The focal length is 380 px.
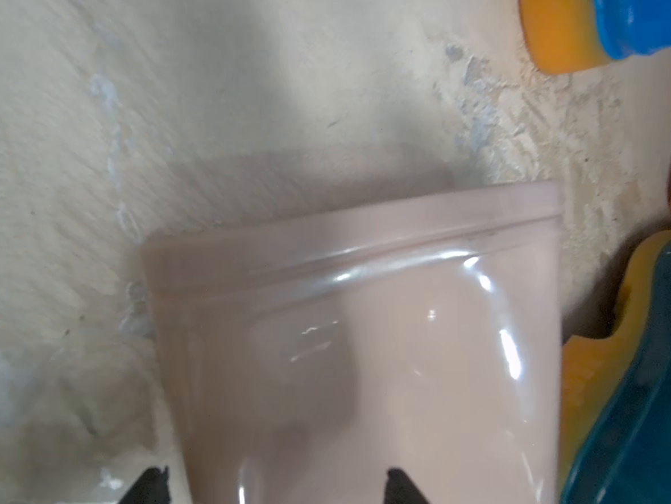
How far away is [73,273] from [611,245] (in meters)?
0.300

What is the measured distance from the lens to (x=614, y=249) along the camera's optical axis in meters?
0.274

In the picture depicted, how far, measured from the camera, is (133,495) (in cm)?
7.1

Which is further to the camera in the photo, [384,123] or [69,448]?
[384,123]

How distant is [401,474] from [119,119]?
108 millimetres

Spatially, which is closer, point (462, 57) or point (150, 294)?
point (150, 294)

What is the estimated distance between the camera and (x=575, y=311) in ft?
0.805

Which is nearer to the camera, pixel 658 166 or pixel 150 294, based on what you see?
pixel 150 294

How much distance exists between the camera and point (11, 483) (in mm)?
77

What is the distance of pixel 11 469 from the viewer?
77mm

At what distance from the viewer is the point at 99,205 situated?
0.295 ft

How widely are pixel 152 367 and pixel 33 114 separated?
0.214 ft

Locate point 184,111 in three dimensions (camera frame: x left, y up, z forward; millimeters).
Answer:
(42, 36, 103)

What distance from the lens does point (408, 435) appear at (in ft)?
0.433

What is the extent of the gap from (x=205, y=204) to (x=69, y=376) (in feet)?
0.180

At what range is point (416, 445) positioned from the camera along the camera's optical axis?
134 mm

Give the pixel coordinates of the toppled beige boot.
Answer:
(354, 355)

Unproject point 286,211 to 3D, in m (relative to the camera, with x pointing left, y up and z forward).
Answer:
(0.017, 0.012, 0.123)
